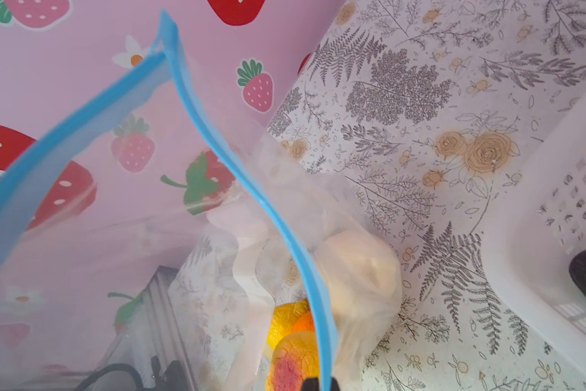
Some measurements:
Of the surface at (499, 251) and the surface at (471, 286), the surface at (471, 286) is lower.
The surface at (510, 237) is 10.1 centimetres above the table.
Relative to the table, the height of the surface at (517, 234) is 9.7 centimetres.
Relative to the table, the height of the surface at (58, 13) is 30.2 centimetres.
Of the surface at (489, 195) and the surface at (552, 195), the surface at (552, 195) is higher.
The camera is 30.6 centimetres above the table.
